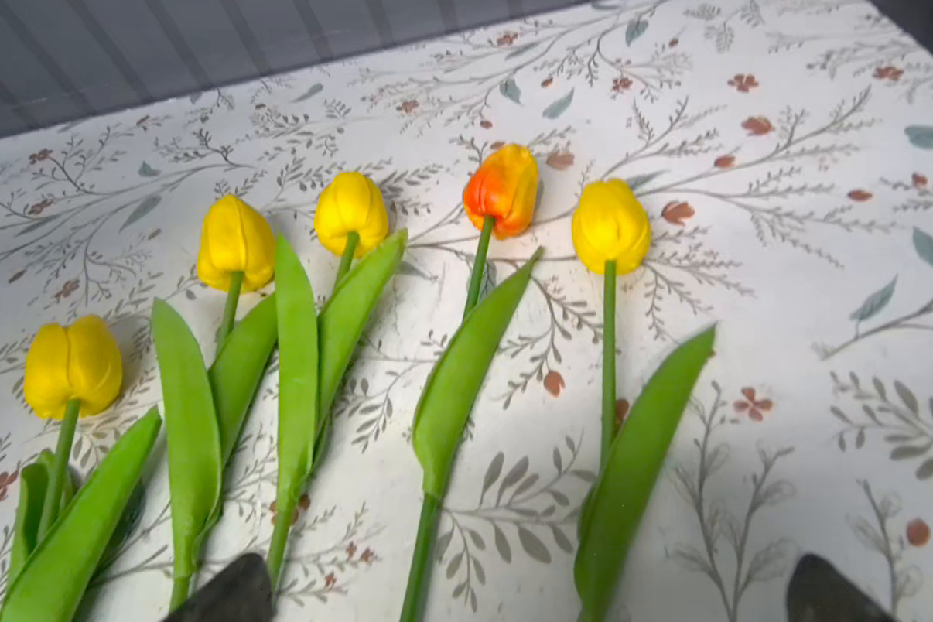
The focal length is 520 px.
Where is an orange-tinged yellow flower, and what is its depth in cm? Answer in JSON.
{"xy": [503, 184], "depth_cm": 23.0}
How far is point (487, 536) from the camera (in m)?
0.17
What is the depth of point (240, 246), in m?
0.24
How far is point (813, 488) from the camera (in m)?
0.17
